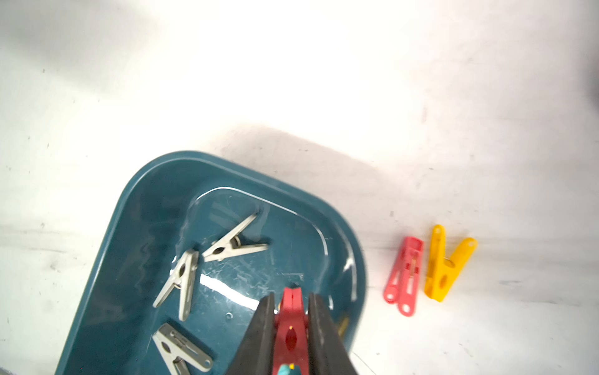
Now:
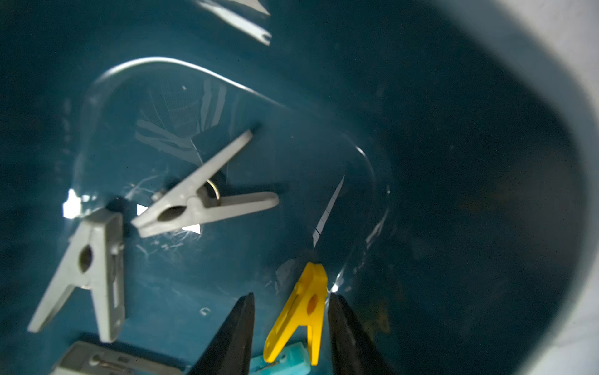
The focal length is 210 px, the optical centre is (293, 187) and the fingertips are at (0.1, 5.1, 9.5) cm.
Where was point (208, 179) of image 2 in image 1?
[235, 235]
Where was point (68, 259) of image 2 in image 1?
[175, 270]
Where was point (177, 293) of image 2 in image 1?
[216, 301]
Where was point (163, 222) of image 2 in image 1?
[214, 254]
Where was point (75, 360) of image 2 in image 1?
[164, 331]
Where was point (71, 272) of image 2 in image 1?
[175, 277]
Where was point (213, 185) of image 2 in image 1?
[237, 238]
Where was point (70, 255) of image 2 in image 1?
[176, 268]
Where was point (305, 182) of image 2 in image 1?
[282, 238]
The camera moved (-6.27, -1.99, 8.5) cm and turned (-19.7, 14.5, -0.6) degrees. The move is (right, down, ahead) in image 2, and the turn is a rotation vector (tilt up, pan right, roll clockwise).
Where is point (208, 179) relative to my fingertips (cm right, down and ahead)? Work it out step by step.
Match in image 1: (235, 235)
Lens distortion: small
Corrected for the turn = (235, 235) rotated by (19.7, -14.5, 0.6) degrees = (173, 162)
Shift in x = 173 - 208 = -35 px
Pixels from centre = 173 - 293 = -120 px
Depth = (focal length * move right - pixels from centre * move ahead) / shift = (210 * (-6.27) - (-120) * 8.5) / (-35) = (-1316.7 - (-1020)) / (-35) = -296.7 / (-35) = 8.5 cm
Right of the camera = (x - centre x) * depth / focal length = (208 - 293) * 8.5 / 210 = -3.4 cm
Down from the camera = (y - centre y) * depth / focal length = (179 - 187) * 8.5 / 210 = -0.3 cm
Offset = (right, down, depth) - fingertips = (-3.4, -0.3, 8.5) - (0.1, 5.1, 9.5) = (-3.5, -5.4, -1.0) cm
Is that point where the fingertips would close? no
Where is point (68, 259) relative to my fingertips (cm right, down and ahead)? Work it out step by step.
Match in image 1: (175, 270)
Lens distortion: small, but non-square pixels can throw off triangulation
Depth by eye ≈ 8.1 cm
Right of the camera ≈ -8.7 cm
Down from the camera ≈ 2.6 cm
Offset = (right, down, depth) - fingertips = (-8.7, 2.6, 8.1) - (0.1, 5.1, 9.5) = (-8.8, -2.5, -1.4) cm
Is that point where the fingertips would close? no
